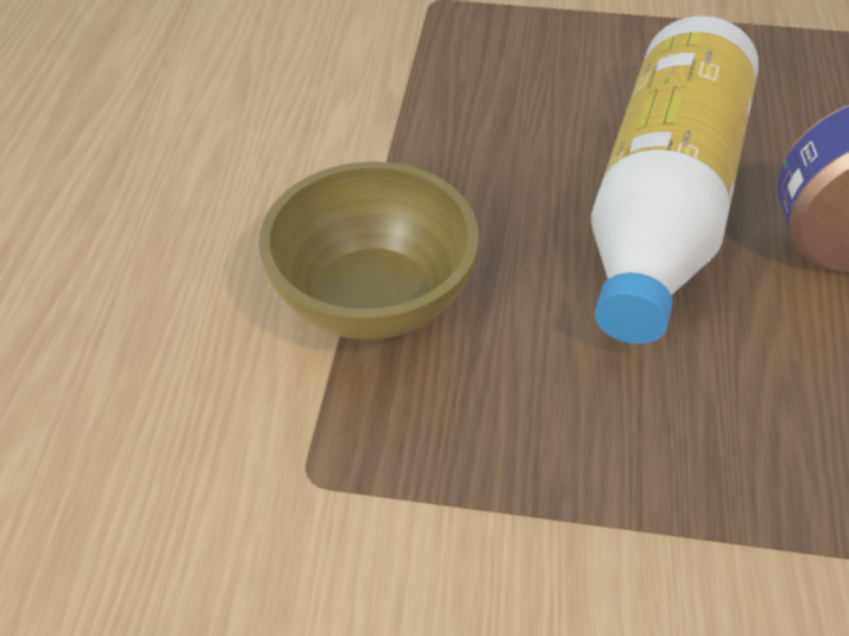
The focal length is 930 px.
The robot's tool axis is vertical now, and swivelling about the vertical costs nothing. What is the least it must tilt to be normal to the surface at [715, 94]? 20°
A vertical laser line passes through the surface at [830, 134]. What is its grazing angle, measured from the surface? 43°
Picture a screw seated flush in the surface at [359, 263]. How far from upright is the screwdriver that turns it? 0°
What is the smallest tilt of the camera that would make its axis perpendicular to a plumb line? 50°
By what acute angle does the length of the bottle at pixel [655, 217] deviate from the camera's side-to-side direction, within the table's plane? 71°
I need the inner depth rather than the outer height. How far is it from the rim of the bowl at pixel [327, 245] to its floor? 35 mm
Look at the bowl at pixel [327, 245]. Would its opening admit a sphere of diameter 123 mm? no
